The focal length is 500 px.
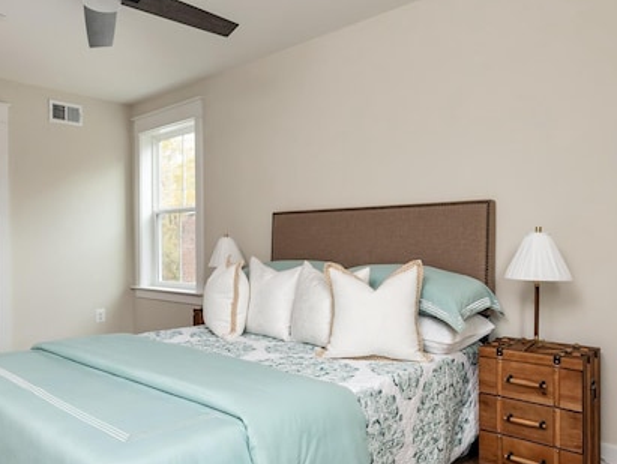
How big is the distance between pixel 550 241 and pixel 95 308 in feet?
13.4

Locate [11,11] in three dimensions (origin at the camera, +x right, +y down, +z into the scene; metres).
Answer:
(-1.78, -1.32, 2.97)

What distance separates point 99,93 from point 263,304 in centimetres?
310

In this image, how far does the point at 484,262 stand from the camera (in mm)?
2674

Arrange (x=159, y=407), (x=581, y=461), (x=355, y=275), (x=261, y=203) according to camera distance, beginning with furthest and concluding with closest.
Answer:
(x=261, y=203) → (x=355, y=275) → (x=581, y=461) → (x=159, y=407)

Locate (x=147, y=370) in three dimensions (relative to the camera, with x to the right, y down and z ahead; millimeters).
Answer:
(-603, 518, 1834)

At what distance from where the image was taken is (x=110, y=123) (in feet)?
16.2

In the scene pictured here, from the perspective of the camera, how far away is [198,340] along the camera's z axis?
8.87 ft

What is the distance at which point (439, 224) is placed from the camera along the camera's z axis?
9.32 ft

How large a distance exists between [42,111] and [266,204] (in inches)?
92.1

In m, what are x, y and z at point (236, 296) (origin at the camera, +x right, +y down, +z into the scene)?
(-0.42, 0.37, 2.86)

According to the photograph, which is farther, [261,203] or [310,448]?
[261,203]

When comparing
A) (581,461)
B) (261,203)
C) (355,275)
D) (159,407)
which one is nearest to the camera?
(159,407)

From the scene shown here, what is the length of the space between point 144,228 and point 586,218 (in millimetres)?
3884

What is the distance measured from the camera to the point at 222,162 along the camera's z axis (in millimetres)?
4172

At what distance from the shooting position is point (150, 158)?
499cm

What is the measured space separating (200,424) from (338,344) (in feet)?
3.27

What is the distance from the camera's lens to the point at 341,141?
3366 mm

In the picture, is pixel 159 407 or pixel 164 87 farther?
pixel 164 87

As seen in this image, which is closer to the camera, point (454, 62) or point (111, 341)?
point (111, 341)

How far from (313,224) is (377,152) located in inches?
25.5

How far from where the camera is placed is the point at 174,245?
4.81 meters

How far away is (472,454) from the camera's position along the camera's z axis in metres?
2.59
